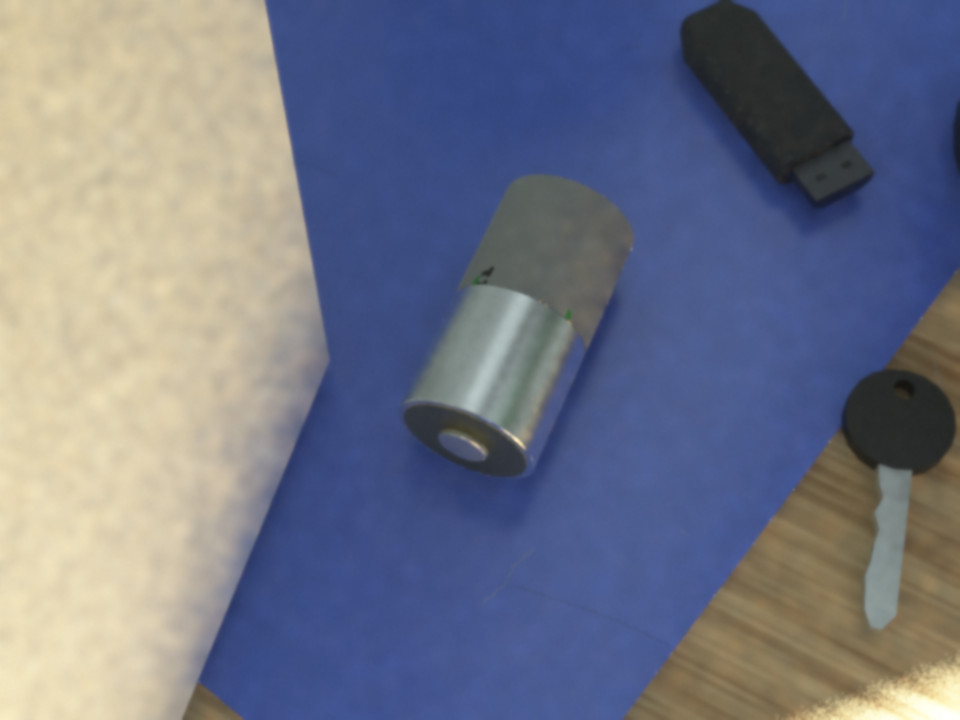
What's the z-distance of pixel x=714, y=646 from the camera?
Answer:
259 mm
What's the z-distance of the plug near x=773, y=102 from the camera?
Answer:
298 mm
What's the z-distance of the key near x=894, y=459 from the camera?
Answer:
270 mm
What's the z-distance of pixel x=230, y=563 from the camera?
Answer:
251 mm
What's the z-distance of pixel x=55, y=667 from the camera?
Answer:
183 mm
